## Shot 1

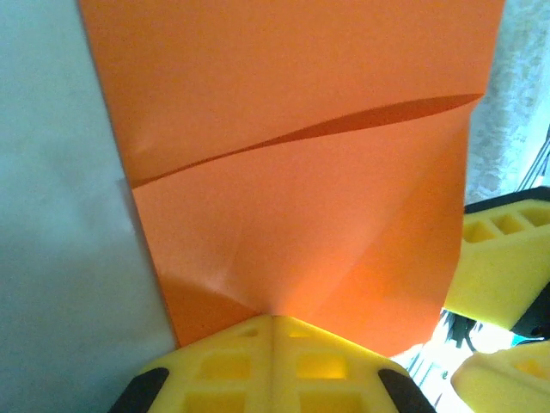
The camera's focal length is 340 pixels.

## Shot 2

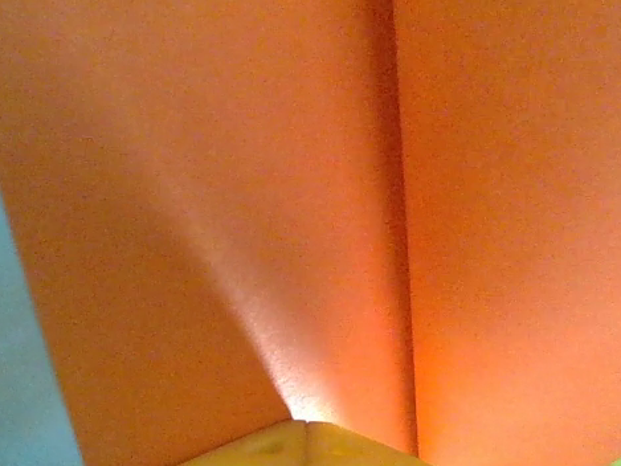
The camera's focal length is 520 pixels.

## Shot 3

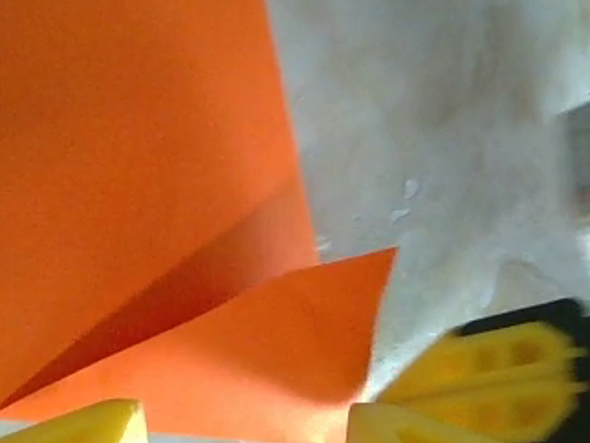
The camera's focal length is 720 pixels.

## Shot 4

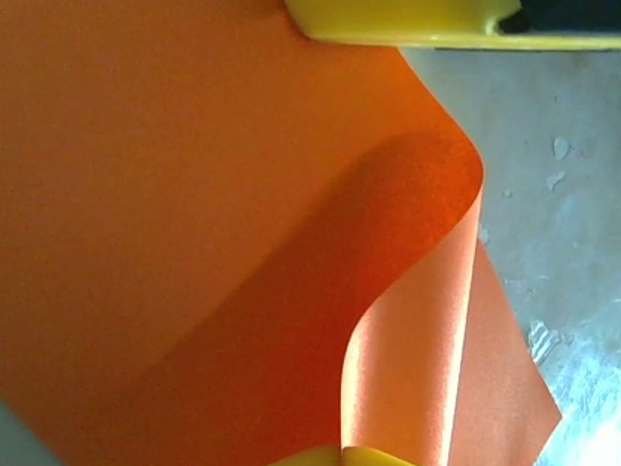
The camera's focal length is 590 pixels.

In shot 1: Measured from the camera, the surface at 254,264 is 0.079m away.
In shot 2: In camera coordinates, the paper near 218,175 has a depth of 0.058m.
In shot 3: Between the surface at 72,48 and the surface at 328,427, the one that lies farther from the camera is the surface at 328,427.
